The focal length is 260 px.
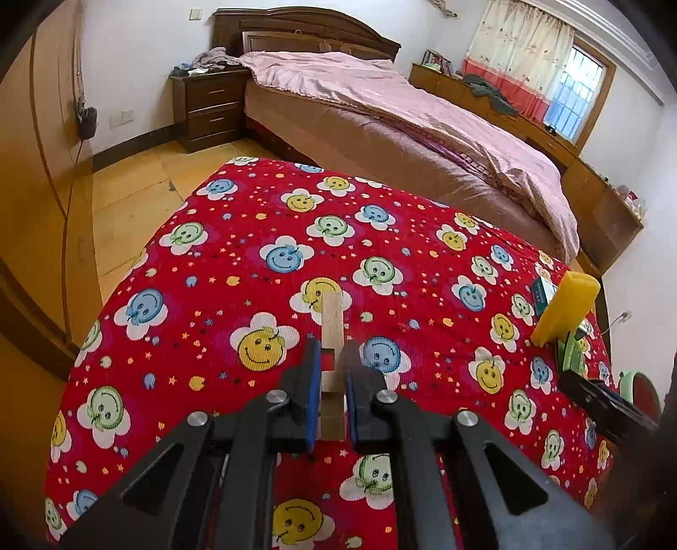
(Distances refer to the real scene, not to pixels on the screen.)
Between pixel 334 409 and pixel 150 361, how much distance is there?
0.361ft

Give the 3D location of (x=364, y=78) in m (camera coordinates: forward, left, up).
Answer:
(1.445, -0.207, 1.443)

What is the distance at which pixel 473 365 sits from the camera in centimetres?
16.4

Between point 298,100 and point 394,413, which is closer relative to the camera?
point 394,413

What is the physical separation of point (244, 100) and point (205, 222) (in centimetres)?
158.4

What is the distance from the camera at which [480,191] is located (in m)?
0.726

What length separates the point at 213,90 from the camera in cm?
109.0

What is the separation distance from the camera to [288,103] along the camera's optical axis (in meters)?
1.079

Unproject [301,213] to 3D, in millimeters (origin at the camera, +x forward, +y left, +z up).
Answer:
(230, 31, 60)

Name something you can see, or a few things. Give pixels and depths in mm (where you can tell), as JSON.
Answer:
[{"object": "foam net", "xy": [565, 309]}, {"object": "red smiley-flower cloth", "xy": [254, 220], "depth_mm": 213}, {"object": "green box", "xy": [571, 351]}, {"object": "pink quilt", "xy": [402, 110], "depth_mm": 876}, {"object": "dark nightstand", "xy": [207, 105], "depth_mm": 1148}]

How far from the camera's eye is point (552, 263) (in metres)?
0.296

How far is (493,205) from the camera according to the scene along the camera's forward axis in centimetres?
70.6

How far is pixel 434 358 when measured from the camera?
0.163 m

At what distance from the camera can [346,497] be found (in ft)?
0.325

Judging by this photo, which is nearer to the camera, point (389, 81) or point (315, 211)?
point (315, 211)

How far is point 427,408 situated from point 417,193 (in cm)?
87.2

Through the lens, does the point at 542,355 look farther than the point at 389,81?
No

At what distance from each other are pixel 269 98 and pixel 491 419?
1.555 meters
